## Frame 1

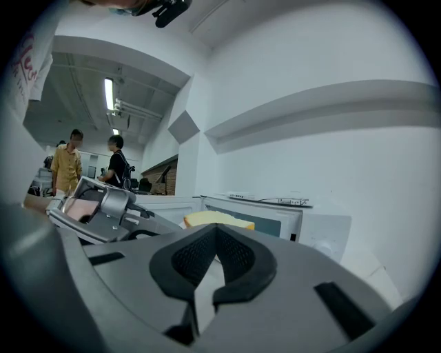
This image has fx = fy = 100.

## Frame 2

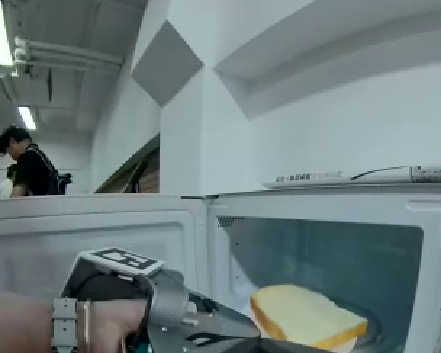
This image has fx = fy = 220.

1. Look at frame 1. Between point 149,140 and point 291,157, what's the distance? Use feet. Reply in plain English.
approx 14.4 feet
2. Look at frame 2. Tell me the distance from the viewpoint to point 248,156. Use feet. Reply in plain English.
2.7 feet.
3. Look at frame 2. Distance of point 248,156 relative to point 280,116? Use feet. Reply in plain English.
About 0.6 feet, straight-line.
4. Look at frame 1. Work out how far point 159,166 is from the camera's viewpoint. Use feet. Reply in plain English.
7.8 feet.
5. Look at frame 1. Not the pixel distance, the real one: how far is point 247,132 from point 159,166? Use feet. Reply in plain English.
Somewhere around 7.9 feet.
